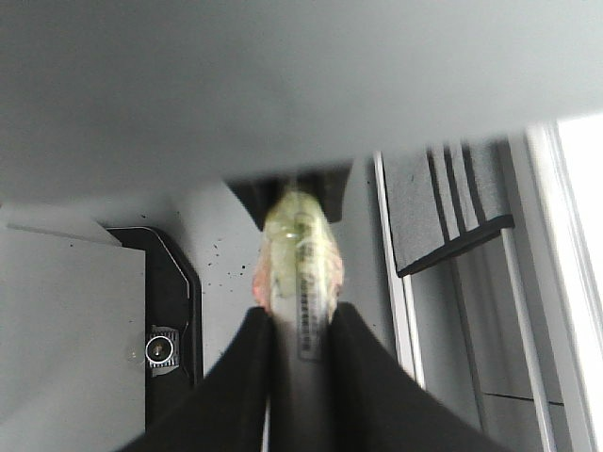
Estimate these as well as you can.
Could you work out the distance between pixel 209,39 and pixel 462,92 in cm?
About 3.7 cm
Tell me how far it is between pixel 415,176 and pixel 236,119. Measure in cm.
About 54.9 cm
Which one's further back, pixel 462,92 or pixel 81,243?
Pixel 81,243
Range to pixel 415,176 in cm?
About 59.2 cm
what depth is pixel 209,39 at
Measure in cm.
About 4.8 cm
